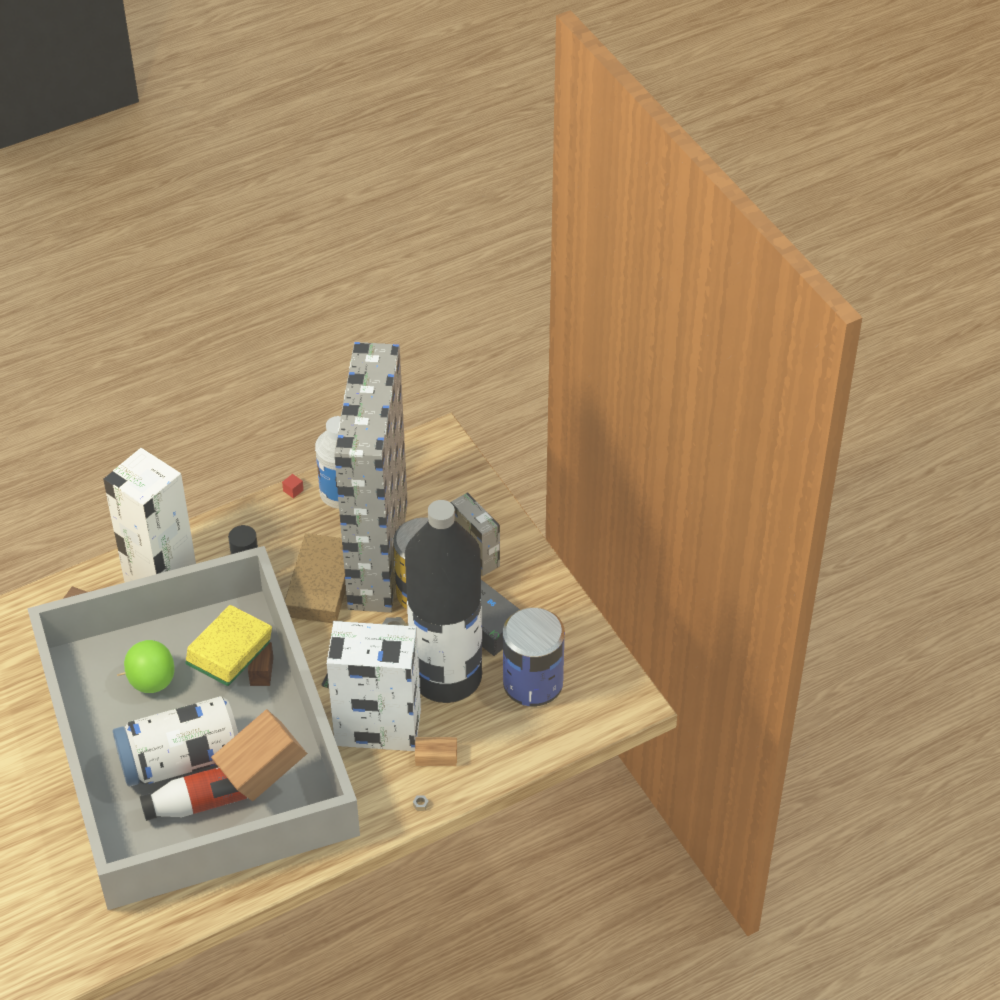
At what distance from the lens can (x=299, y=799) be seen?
2619 mm

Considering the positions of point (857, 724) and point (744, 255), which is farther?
point (857, 724)

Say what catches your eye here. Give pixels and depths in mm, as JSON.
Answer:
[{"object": "bottle", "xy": [191, 795], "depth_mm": 2575}, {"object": "block", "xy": [259, 755], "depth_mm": 2527}]

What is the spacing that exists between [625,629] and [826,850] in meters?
0.476

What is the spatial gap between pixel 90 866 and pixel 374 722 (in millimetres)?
367

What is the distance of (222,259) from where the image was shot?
13.753 feet

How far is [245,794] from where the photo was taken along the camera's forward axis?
254.4cm

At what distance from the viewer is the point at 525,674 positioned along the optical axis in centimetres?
265.7

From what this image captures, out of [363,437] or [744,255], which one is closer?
[744,255]

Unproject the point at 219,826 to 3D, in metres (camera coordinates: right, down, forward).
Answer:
(-0.328, 0.382, 2.595)

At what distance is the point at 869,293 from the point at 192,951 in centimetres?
211.8

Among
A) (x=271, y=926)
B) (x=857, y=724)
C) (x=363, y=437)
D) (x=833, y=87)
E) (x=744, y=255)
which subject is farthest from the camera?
(x=833, y=87)

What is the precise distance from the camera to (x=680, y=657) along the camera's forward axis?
306.3cm

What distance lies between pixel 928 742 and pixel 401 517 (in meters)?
1.066

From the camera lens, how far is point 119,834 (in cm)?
258.8

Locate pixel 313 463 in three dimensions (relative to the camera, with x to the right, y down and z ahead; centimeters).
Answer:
(-32.4, -6.3, 385.3)

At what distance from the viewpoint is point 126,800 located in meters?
2.619

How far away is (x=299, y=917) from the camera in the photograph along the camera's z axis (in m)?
3.265
